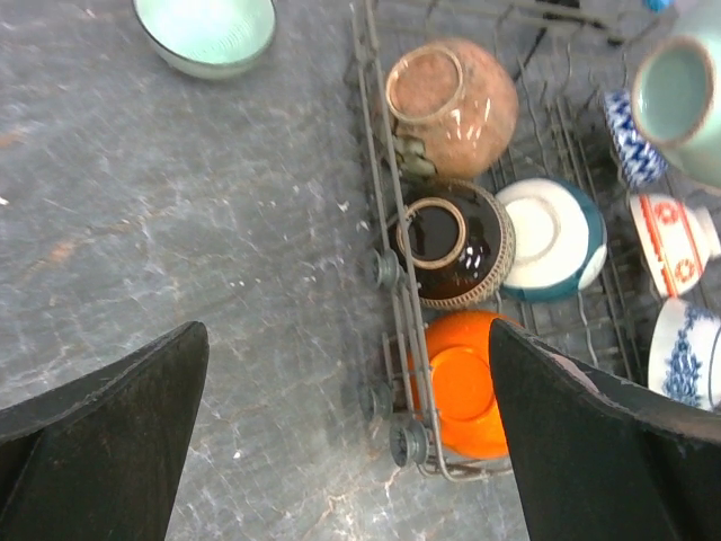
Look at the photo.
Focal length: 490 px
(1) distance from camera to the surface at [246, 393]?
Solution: 374mm
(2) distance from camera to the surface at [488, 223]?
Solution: 372mm
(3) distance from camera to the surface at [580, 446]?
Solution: 90mm
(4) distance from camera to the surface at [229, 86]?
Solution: 442mm
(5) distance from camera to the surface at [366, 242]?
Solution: 445mm
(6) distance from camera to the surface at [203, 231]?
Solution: 397mm
